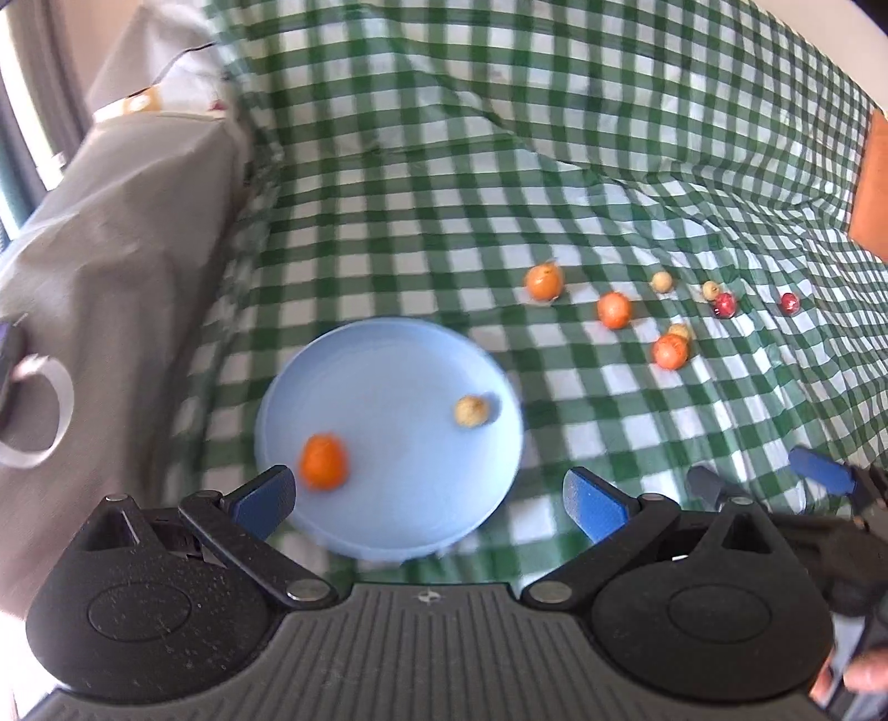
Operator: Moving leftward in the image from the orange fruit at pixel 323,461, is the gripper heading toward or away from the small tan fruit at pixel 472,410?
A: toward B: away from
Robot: B
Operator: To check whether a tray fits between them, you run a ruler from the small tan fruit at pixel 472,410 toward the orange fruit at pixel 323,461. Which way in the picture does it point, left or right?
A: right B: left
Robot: B
